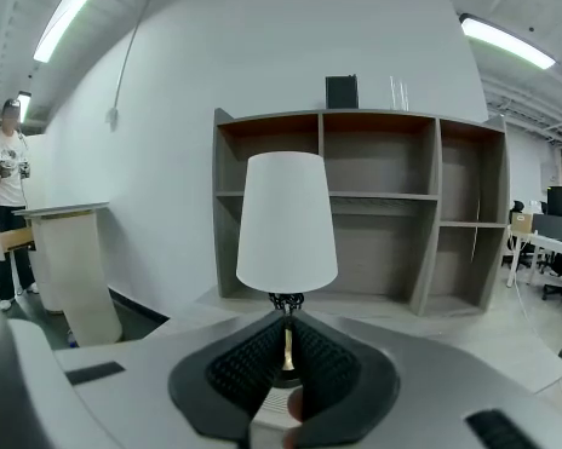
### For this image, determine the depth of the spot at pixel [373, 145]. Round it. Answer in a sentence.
It's 51 cm away.

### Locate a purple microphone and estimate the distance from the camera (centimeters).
This image doesn't seem to have a purple microphone in it.

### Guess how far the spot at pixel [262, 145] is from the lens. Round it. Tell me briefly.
60 cm, roughly.

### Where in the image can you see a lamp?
[287, 222]

